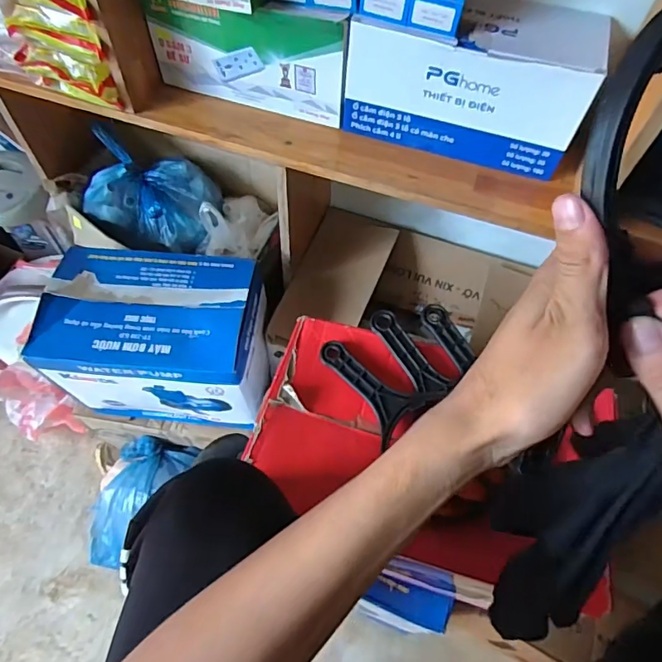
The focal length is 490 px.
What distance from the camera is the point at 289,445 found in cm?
54.3

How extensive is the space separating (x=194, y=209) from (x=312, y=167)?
35.7 cm

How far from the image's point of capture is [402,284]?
93.0cm

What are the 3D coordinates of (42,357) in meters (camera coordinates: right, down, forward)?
(-0.413, 0.037, 0.695)

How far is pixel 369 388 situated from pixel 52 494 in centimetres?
88.8

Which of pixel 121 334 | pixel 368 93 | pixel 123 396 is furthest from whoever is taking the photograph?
pixel 123 396

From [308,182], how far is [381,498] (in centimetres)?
68.3

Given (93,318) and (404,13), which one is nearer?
(404,13)

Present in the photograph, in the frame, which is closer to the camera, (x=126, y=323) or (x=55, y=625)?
(x=126, y=323)

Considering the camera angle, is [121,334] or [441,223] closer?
[121,334]

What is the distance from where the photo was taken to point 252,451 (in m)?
0.530

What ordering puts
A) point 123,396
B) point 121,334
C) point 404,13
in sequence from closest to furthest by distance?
point 404,13
point 121,334
point 123,396

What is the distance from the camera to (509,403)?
0.750 ft

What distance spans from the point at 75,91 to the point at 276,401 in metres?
0.525

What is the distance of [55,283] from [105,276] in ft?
0.245

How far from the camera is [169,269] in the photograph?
0.763 meters

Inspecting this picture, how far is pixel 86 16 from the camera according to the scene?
552 mm

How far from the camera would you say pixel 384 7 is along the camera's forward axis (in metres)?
0.525

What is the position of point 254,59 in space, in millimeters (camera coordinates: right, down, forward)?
(-101, -356, 617)

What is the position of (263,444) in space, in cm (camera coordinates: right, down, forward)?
(-7.4, 12.2, 53.5)

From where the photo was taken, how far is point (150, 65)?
66.2 cm

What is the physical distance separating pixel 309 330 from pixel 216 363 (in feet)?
0.570

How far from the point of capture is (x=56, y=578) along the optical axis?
1.001m
